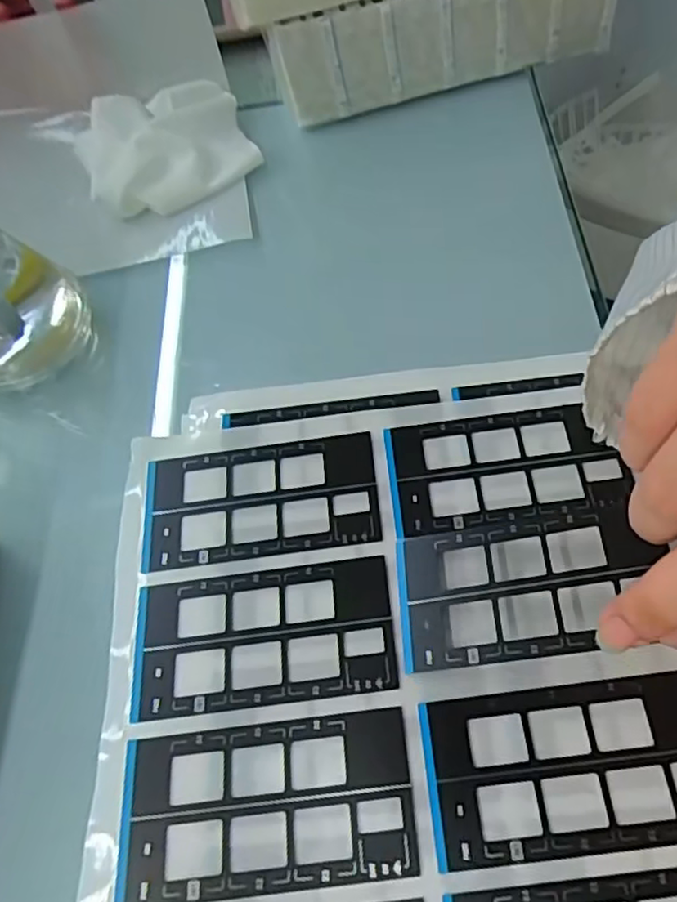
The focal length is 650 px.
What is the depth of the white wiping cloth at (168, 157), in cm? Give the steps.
Opposite edges: (75, 151), (261, 151)
True span ≈ 12.2 cm
Span in pixels = 261 - 75 = 186 px
Depth = focal length · true span / span in pixels = 650 · 12.2 / 186 = 42.6 cm
